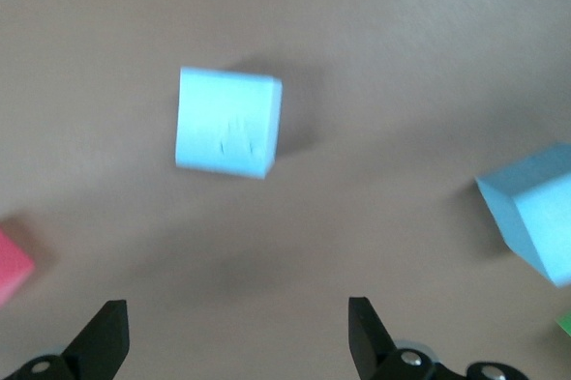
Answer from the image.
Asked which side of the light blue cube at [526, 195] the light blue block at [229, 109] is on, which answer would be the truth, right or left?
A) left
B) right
A) left
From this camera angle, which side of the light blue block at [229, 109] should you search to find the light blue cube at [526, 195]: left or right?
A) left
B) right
B) right
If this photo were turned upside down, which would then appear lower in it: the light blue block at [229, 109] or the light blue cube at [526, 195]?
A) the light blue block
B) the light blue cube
A) the light blue block
